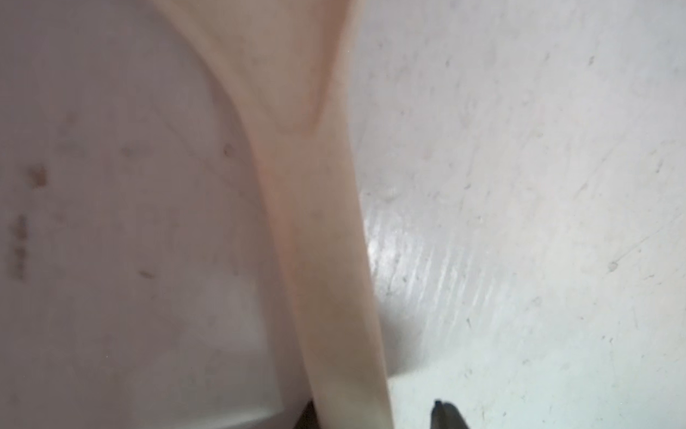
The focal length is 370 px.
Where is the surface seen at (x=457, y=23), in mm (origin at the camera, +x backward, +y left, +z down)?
(-70, -23, -35)

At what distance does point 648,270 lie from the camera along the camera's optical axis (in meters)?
0.14

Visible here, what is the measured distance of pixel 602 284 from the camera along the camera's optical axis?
0.13 metres

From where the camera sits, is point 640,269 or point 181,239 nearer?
point 181,239

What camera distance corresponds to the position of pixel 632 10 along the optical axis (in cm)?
8.4

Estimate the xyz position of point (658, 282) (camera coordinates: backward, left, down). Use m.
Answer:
(-0.144, -0.138, 0.028)

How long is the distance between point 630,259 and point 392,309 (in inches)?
4.03

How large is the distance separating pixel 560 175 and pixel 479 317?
4.5 cm

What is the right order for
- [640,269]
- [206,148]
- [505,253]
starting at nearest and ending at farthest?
[206,148] < [505,253] < [640,269]

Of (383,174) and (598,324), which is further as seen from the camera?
(598,324)

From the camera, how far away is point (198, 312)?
75mm

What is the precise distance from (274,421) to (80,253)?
58 millimetres

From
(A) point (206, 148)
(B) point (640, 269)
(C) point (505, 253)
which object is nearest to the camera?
(A) point (206, 148)

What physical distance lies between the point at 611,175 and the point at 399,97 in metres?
0.08

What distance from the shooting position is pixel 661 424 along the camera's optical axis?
0.723ft

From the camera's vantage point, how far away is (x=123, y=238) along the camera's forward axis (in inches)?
2.57

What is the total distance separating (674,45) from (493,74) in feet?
0.22

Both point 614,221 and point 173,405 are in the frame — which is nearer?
point 173,405

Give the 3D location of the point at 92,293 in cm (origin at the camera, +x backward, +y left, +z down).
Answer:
(-6.7, 4.2, 1.3)

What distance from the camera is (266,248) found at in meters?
0.07

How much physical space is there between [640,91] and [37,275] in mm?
143

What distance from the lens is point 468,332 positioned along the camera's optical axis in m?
0.11

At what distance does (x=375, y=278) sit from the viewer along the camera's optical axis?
8.7cm
